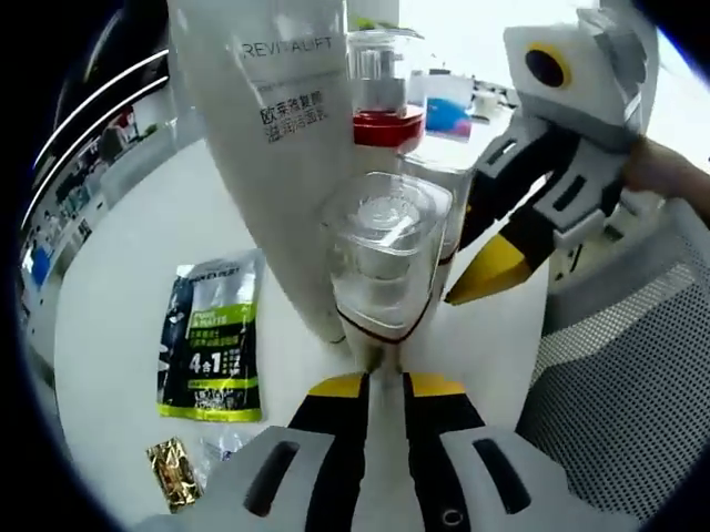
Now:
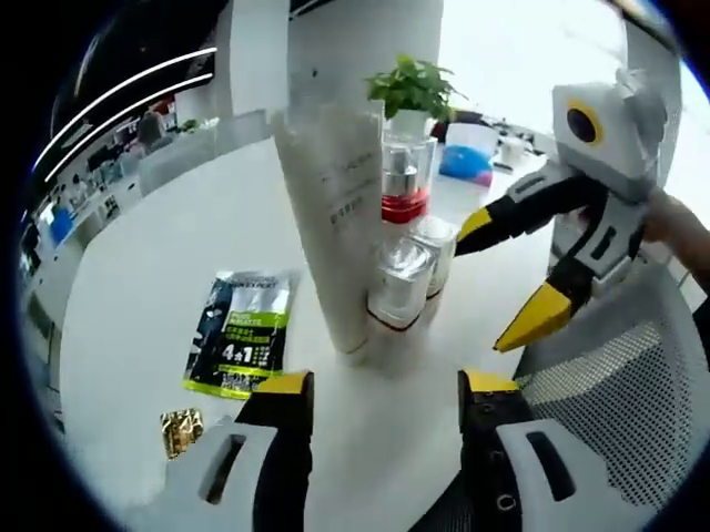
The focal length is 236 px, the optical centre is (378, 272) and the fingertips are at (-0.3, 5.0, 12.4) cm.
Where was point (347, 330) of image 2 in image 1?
[324, 308]
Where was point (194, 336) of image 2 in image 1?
[160, 350]
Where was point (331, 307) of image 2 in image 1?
[292, 279]
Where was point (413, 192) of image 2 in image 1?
[397, 104]
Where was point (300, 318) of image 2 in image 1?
[270, 305]
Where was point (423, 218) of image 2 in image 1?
[419, 143]
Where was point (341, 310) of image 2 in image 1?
[308, 280]
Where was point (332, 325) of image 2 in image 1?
[301, 304]
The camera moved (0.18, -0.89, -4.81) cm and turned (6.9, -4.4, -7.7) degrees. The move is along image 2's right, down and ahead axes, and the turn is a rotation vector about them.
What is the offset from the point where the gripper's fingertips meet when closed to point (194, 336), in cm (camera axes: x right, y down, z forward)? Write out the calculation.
Same point in image 1: (160, 350)
Lens distortion: too large to triangulate
Depth: about 19.3 cm
Right of the camera: about -20.3 cm
Down from the camera: about 7.1 cm
From the fingertips = (right, down, depth) - fingertips = (-20.3, 7.1, 19.3) - (-0.3, 5.0, 12.4) = (-20.0, 2.1, 6.9) cm
Between the fingers? no
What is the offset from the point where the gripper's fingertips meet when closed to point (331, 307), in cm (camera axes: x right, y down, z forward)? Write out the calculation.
Same point in image 1: (292, 279)
Lens distortion: small
With the camera's turn undone = (292, 279) rotated by (-6.9, 4.4, 7.7) degrees = (309, 297)
Shift in x = 309 - 331 = -22 px
Pixels from centre = 309 - 378 = -69 px
Depth = (focal length * move right - pixels from centre * move ahead) / shift = (236 * 0.18 - (-69) * (-4.81)) / (-22) = (42.48 - 331.89) / (-22) = -289.41 / (-22) = 13.2 cm
Right of the camera = (x - centre x) * depth / focal length = (331 - 378) * 13.2 / 236 = -2.6 cm
Down from the camera = (y - centre y) * depth / focal length = (307 - 272) * 13.2 / 236 = 2.0 cm
From the fingertips = (right, down, depth) - fingertips = (-2.6, 2.0, 13.2) - (-0.3, 5.0, 12.4) = (-2.3, -3.0, 0.8) cm
Between the fingers? no
